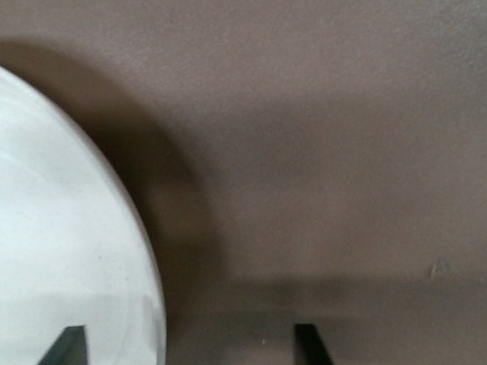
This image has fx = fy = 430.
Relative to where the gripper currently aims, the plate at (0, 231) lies 79 millimetres left and 38 millimetres up.
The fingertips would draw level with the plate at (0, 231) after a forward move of 19 millimetres.
